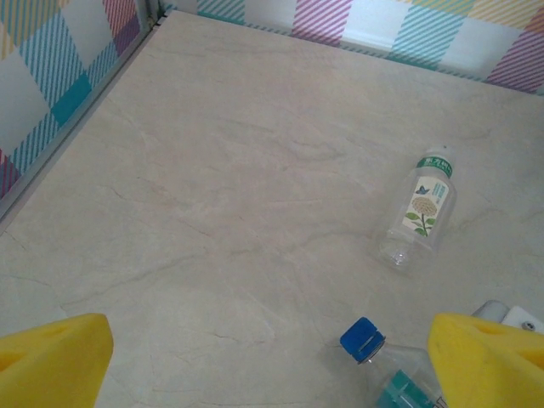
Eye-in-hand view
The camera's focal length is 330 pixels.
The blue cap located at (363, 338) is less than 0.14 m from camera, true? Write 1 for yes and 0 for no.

0

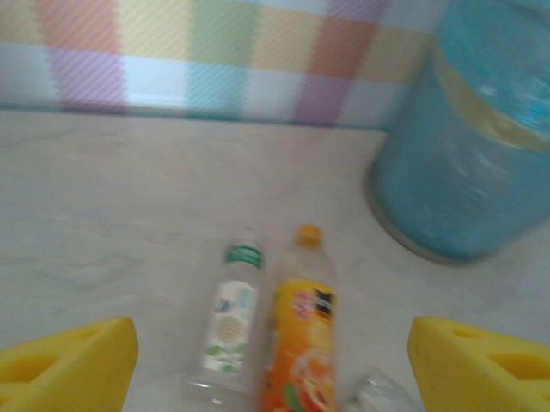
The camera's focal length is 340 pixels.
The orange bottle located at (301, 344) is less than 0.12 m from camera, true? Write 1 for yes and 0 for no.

0

